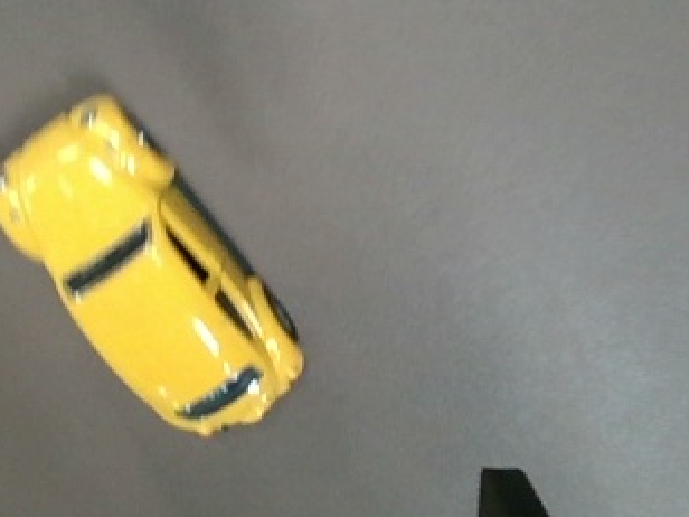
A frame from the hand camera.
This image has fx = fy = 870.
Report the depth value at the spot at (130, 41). 0.239 m
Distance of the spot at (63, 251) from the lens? 0.234 m
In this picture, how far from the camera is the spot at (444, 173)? 0.259 m
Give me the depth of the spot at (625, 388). 0.287 m
